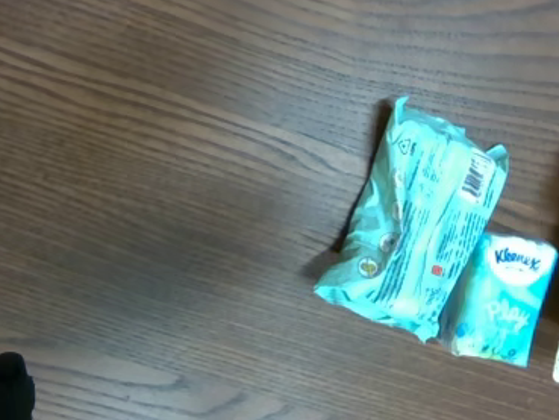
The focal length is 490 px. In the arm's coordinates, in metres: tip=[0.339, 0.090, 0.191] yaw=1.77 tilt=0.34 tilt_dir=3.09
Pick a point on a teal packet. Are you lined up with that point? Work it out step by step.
Teal packet: at (435, 182)
Where the gripper would land: (244, 224)
Gap right in the picture ≈ 0.106 m
Gap up in the picture ≈ 0.028 m
Picture right, in the arm's axes = (cos(yaw), sin(yaw)) = (cos(1.77), sin(1.77)) = (-0.198, 0.980)
Picture up, in the arm's axes = (-sin(yaw), cos(yaw)) = (-0.980, -0.198)
Move = gap right · picture right + gap up · picture up = 0.106 · (-0.198, 0.980) + 0.028 · (-0.980, -0.198) = (-0.048, 0.098) m
Target = tip + move = (0.339, 0.090) + (-0.048, 0.098) = (0.291, 0.188) m
Distance to move = √((-0.048)² + 0.098²) = 0.109 m
Lined up (within 0.02 m)? 0.109 ≥ 0.02, so no
